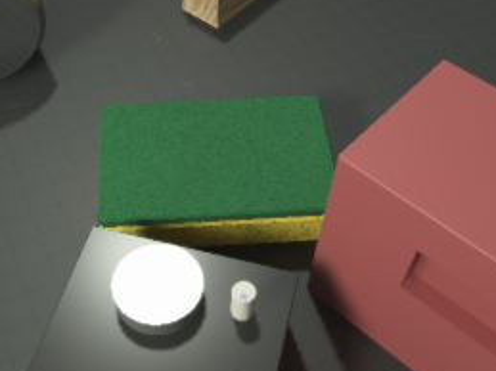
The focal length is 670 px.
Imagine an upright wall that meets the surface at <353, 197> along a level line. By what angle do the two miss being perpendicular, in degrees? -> 90 degrees.
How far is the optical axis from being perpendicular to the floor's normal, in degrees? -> 52 degrees.
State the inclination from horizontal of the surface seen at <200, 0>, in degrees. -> 90 degrees.
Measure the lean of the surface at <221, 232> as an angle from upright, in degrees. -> 1 degree.
